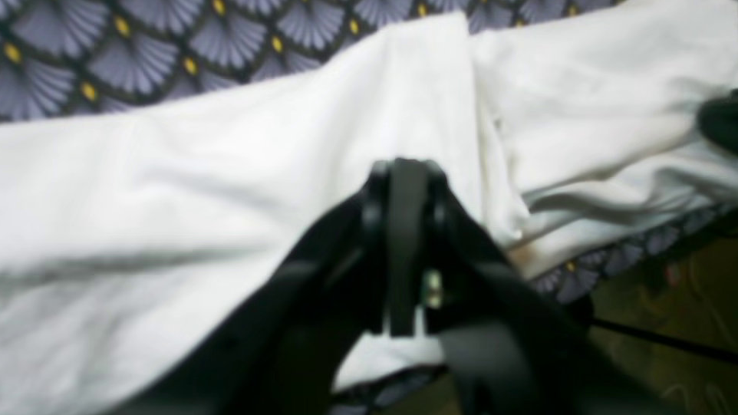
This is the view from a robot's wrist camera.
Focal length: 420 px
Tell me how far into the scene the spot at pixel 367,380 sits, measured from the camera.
18.7 cm from the camera.
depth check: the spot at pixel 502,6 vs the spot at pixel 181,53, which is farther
The spot at pixel 502,6 is deeper.
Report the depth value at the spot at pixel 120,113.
The depth is 17.5 cm.
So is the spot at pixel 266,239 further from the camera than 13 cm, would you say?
yes
